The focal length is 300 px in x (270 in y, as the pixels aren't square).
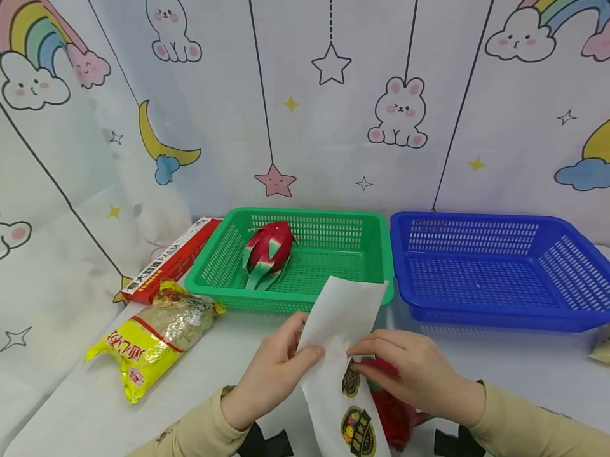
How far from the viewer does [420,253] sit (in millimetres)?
658

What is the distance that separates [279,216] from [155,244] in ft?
0.97

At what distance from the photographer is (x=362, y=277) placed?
2.022 ft

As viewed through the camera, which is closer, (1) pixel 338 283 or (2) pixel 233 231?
(1) pixel 338 283

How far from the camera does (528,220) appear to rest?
0.60 meters

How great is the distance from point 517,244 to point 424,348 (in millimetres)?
475

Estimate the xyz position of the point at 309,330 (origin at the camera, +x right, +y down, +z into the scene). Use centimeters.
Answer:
(0.4, 11.3, 29.8)

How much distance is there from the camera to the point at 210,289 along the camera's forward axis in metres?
0.53

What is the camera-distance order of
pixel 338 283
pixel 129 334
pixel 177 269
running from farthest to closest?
1. pixel 177 269
2. pixel 129 334
3. pixel 338 283

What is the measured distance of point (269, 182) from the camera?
725mm

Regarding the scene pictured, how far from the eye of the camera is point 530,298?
55.3cm

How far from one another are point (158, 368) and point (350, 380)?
0.30 meters

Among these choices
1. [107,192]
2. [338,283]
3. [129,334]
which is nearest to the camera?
[338,283]

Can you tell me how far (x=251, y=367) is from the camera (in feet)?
0.96

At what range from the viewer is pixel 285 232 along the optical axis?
0.62 meters

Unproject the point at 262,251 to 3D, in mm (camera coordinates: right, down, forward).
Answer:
(-83, 51, 592)

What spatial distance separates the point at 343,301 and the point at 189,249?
1.579ft

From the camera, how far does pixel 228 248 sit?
2.077 feet

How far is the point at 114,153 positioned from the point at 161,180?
12.7cm

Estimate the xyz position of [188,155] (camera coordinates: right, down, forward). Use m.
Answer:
(-0.277, -0.193, 0.720)

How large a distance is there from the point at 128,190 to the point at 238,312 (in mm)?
346

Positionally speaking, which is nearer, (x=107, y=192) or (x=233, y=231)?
(x=107, y=192)
